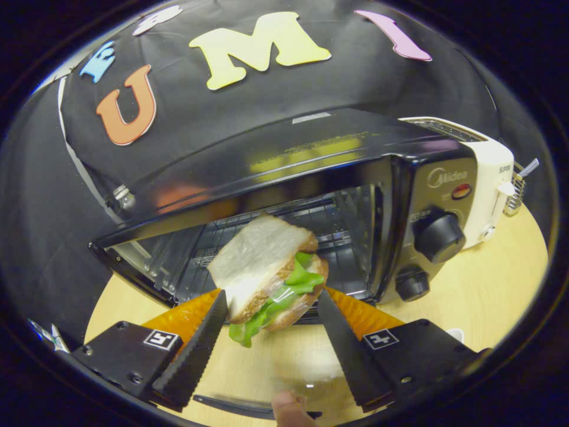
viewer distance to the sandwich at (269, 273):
13.3 centimetres.
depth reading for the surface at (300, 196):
9.5 centimetres.
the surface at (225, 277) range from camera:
15.2 centimetres.
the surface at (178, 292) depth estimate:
21.5 centimetres.
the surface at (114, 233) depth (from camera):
12.2 centimetres.
